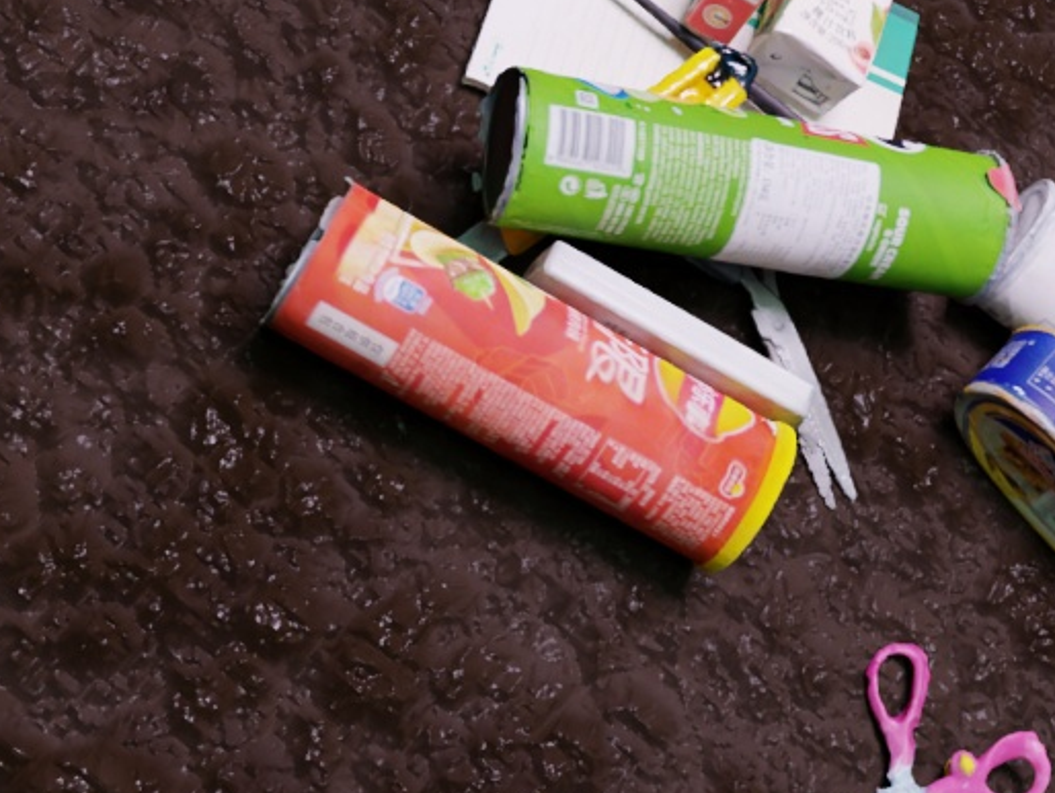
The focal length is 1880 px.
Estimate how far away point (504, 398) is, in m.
0.740
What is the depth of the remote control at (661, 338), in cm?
81.7
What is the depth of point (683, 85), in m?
0.834
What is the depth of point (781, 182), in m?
0.788
